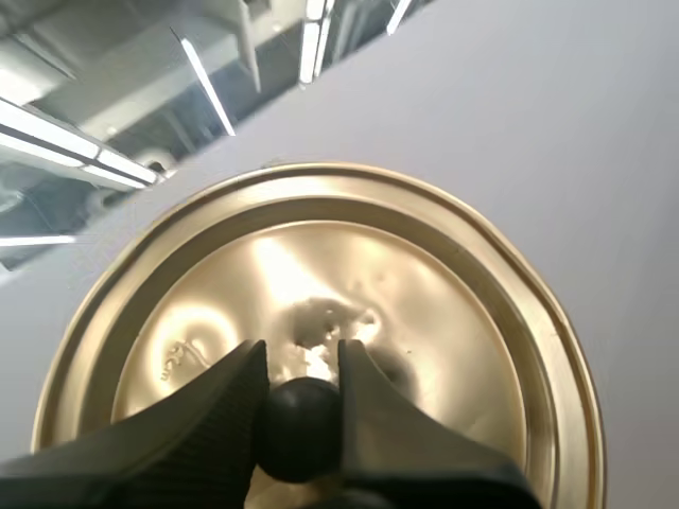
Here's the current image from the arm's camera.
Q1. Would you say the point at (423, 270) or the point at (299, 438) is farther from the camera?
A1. the point at (423, 270)

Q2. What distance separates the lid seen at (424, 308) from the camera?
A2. 0.141m

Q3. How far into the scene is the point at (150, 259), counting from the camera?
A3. 0.140m

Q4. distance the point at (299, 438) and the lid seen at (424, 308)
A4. 0.059m

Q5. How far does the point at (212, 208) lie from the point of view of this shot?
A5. 0.143m

